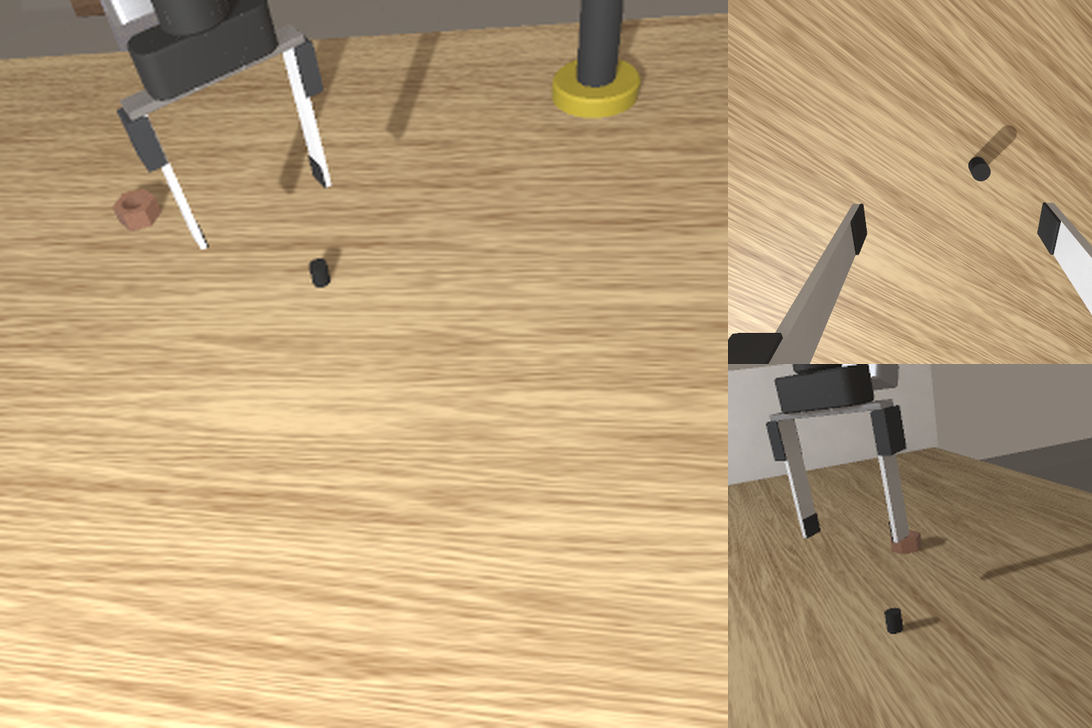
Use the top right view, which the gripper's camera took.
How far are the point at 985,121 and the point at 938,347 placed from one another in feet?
0.967

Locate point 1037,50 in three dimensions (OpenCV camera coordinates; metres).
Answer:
(0.103, -0.106, 0.200)

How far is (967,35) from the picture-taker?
199mm

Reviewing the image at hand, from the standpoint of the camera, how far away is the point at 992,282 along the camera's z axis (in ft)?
0.960

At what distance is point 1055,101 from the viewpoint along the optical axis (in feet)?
0.701

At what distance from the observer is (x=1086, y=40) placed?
19.5cm

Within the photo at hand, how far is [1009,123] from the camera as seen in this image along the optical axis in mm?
223

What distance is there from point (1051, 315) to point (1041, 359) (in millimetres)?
84

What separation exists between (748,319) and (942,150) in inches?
12.24

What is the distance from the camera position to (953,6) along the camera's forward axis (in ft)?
0.632

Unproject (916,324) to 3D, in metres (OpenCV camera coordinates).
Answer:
(0.009, 0.179, 0.323)

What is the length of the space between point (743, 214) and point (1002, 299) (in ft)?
0.979

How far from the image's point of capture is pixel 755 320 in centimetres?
33.0

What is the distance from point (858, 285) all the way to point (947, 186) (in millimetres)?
158

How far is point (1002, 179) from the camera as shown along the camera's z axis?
0.798 ft

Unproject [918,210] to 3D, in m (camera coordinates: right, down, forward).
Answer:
(0.010, 0.029, 0.261)

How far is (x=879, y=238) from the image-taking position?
0.905 ft
